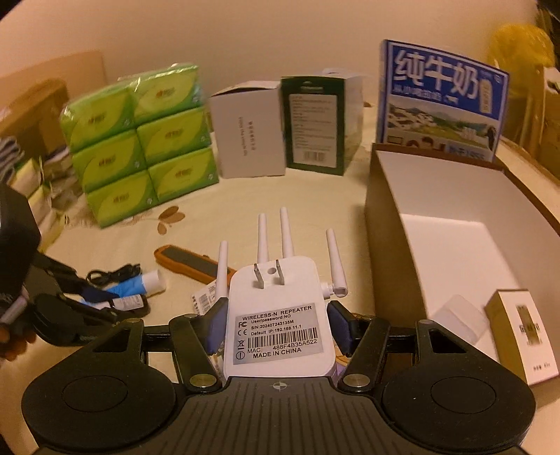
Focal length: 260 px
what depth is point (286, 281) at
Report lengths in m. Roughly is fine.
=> 0.14 m.
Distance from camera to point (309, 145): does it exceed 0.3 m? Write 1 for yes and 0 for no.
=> 1
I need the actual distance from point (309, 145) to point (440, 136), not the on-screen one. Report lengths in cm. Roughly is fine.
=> 26 cm
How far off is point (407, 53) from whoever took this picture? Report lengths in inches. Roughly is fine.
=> Roughly 11 in.
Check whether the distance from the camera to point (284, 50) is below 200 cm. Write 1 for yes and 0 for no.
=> 1
